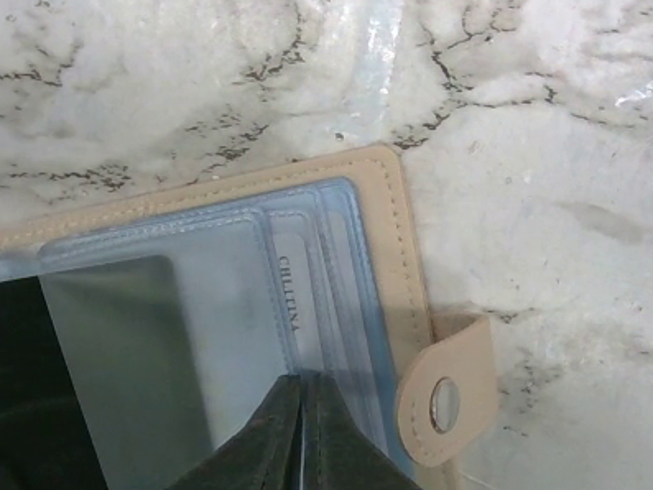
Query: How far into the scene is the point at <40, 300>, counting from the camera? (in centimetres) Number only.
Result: 14.6
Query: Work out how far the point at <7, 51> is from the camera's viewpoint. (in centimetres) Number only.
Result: 15.8
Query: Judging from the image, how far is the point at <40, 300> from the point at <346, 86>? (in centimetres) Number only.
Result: 8.4
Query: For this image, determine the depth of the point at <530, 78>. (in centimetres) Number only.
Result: 14.1
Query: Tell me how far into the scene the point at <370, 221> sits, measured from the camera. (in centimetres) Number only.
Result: 15.0
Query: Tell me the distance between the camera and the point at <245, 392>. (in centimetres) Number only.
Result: 15.2
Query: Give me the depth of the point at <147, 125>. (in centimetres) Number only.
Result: 15.5
